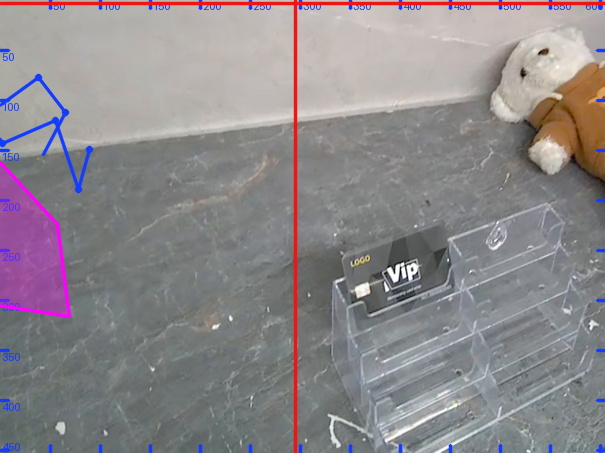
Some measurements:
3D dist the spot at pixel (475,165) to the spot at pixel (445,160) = 4 cm.
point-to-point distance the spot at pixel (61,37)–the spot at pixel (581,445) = 62 cm.
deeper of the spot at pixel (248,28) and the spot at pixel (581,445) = The spot at pixel (248,28).
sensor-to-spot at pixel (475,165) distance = 59 cm.
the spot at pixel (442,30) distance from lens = 64 cm.
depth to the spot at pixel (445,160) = 59 cm.
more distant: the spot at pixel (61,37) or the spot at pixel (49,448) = The spot at pixel (61,37).
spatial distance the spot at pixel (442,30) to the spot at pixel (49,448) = 59 cm.
